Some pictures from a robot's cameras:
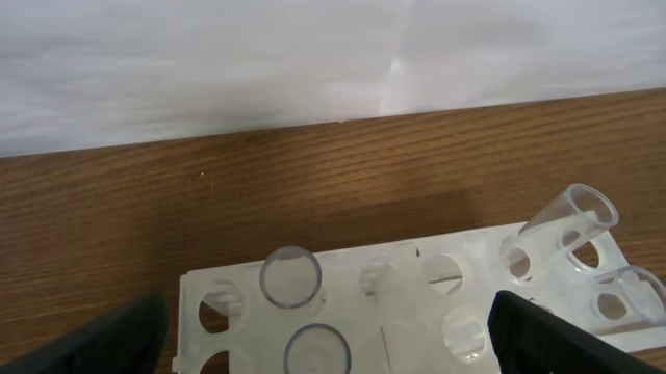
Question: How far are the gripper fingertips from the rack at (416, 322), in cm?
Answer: That's about 5.0cm.

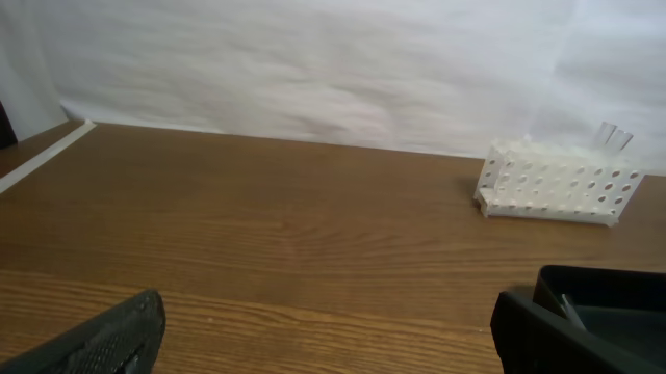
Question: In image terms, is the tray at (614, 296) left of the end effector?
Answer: Nope.

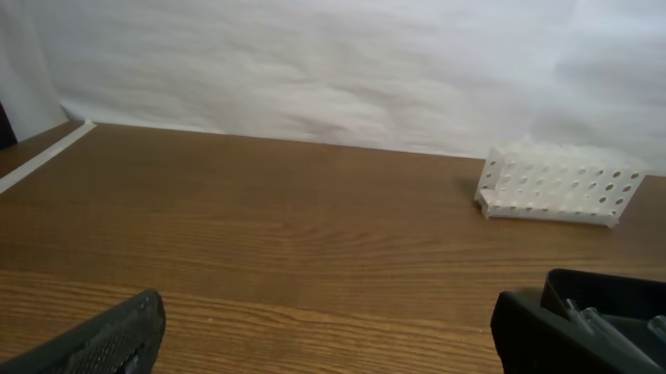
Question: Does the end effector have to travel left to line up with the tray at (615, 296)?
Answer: Nope.

